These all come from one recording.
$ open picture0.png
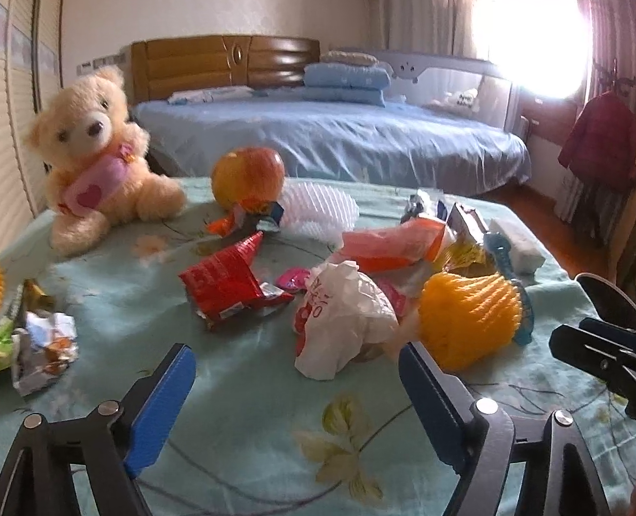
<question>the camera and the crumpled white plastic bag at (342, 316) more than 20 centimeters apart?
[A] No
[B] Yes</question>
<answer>[A]</answer>
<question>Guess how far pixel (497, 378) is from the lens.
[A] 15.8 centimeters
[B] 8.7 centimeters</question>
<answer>[A]</answer>
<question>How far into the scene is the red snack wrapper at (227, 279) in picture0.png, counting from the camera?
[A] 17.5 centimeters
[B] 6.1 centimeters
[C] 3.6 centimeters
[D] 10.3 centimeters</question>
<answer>[A]</answer>
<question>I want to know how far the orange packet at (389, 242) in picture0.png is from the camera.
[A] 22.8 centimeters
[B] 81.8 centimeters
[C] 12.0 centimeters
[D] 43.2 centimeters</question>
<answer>[A]</answer>
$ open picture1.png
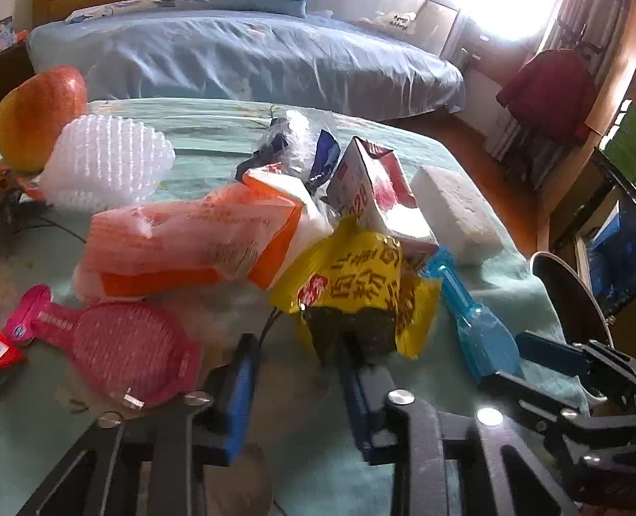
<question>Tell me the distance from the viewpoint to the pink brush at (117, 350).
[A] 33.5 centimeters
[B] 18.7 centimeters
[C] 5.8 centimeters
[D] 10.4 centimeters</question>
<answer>[D]</answer>
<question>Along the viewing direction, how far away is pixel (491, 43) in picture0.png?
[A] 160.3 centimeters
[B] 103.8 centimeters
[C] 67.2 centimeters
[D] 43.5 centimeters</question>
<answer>[A]</answer>
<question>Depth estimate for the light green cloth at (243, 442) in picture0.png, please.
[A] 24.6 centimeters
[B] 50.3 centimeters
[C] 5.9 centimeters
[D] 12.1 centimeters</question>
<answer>[D]</answer>
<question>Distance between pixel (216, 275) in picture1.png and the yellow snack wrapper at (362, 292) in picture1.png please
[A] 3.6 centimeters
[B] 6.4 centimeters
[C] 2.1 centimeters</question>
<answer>[B]</answer>
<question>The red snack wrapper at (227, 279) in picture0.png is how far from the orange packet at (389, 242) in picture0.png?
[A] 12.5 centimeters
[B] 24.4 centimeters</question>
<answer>[A]</answer>
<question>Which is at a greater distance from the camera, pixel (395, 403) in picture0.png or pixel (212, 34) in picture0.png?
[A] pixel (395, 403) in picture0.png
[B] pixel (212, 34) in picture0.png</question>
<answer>[B]</answer>
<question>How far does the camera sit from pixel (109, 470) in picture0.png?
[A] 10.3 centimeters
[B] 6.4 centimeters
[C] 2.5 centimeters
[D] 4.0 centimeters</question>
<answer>[D]</answer>
